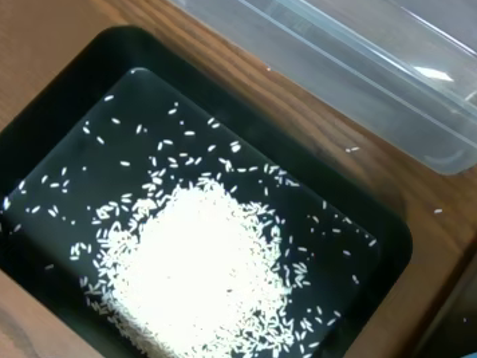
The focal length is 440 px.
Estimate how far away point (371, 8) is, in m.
0.376
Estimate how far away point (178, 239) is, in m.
0.320
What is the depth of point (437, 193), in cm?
34.0
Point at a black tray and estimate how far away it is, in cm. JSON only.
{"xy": [126, 65], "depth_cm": 34.0}
